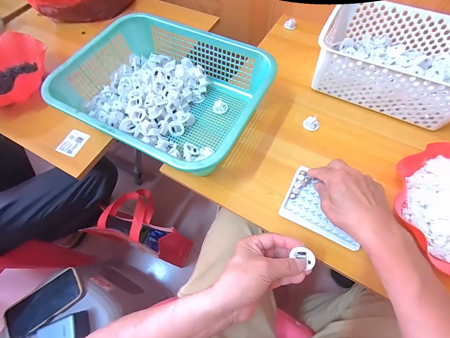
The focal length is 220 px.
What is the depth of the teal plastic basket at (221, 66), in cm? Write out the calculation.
Endpoints: (63, 63), (232, 147)
Physical size: about 39.3 cm
Size in pixels = sqrt((232 - 63)^2 + (147 - 63)^2) = 189 px
Depth = focal length * physical size / size in pixels = 220 * 39.3 / 189 = 45.7 cm
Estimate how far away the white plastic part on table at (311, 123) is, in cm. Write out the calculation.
Endpoints: (302, 123), (319, 123)
Physical size: about 3.6 cm
Size in pixels = 319 - 302 = 17 px
Depth = focal length * physical size / size in pixels = 220 * 3.6 / 17 = 46.6 cm
